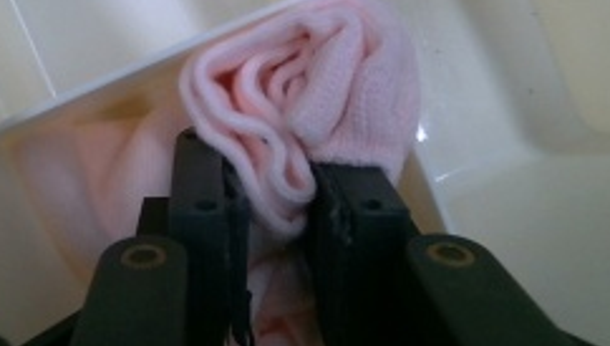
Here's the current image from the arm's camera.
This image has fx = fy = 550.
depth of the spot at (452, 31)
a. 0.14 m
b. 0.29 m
a.
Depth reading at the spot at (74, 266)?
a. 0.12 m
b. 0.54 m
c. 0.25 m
a.
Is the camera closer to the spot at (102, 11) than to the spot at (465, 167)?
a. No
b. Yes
b.
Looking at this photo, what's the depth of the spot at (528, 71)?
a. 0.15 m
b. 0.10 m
a.
